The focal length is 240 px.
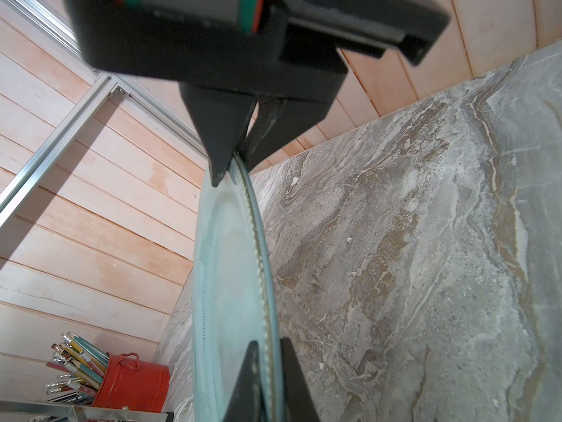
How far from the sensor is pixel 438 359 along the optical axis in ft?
0.631

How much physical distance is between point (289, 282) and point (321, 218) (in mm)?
102

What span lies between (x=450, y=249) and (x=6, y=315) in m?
0.713

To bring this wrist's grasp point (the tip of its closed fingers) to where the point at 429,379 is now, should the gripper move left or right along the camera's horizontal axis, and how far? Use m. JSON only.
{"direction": "right", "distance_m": 0.124}

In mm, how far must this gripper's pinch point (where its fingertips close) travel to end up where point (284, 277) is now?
271

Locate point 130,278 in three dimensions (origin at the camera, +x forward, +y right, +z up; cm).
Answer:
(54.9, -36.4, -15.3)

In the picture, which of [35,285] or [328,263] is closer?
[328,263]

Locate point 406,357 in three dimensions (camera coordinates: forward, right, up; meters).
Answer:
(0.207, 0.108, -0.119)

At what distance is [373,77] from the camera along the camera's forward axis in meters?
0.410

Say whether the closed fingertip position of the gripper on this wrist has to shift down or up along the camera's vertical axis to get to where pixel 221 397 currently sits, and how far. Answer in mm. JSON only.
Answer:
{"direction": "down", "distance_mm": 66}

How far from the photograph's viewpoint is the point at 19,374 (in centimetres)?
40.8

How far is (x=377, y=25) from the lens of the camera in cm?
6.5

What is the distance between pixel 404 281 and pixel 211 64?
248mm

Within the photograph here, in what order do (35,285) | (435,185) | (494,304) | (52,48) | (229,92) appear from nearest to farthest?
(229,92)
(494,304)
(435,185)
(35,285)
(52,48)

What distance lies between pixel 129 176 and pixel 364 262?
0.579 metres

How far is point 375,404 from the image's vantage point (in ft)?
0.673

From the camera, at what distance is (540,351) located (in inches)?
6.25

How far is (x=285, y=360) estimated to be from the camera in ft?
0.255

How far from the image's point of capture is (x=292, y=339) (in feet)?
0.973

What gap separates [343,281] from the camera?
0.287 m

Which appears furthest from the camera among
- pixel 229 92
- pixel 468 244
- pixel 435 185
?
pixel 435 185

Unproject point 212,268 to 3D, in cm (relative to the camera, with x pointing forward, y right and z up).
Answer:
(17.9, -5.3, -4.2)

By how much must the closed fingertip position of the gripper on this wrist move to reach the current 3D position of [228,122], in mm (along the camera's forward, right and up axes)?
(-12, -12, 82)

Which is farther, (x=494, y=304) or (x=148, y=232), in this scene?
(x=148, y=232)

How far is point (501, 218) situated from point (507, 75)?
0.171 metres

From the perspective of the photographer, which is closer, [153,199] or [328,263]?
[328,263]

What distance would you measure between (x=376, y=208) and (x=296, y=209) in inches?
5.84
